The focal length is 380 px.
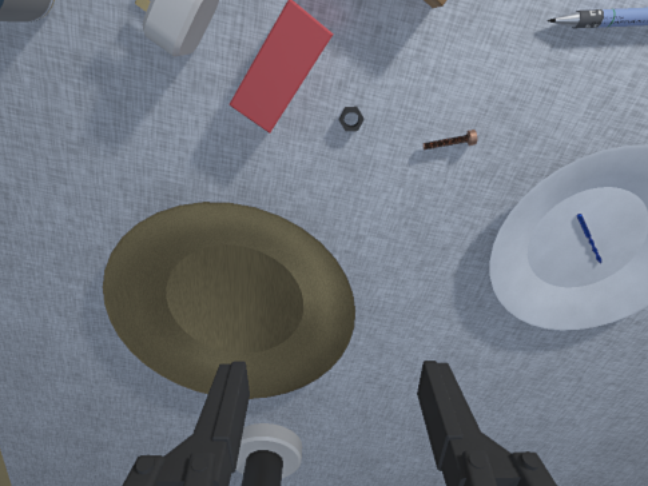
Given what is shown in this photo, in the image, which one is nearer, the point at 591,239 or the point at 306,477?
the point at 591,239

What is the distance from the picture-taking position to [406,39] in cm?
25.7

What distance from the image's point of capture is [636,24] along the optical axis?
244 millimetres

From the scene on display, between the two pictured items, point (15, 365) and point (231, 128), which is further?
point (15, 365)

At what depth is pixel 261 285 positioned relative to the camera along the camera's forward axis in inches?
13.96

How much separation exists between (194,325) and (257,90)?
0.240m

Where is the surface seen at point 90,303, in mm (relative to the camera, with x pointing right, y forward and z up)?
(-230, 373, -60)

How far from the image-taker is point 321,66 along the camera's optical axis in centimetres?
26.6

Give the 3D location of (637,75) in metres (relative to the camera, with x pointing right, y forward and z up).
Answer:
(0.221, 0.266, 0.118)

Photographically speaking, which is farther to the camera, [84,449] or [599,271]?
[84,449]

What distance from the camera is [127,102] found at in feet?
0.918

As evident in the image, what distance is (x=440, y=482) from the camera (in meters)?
0.521

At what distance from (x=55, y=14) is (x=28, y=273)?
230mm

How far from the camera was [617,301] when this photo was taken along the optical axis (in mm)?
346

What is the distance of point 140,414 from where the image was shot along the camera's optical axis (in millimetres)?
456

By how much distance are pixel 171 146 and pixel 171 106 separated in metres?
0.030

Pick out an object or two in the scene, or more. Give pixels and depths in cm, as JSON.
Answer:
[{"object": "charger", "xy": [178, 16], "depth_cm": 21.6}, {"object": "plate", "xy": [229, 298], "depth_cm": 36.3}, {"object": "pen", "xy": [615, 18], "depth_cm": 24.1}, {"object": "bolt", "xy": [466, 138], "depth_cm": 28.1}, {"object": "nut", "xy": [354, 126], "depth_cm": 28.0}, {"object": "block", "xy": [281, 66], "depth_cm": 24.2}]

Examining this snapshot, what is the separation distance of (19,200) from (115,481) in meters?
0.424
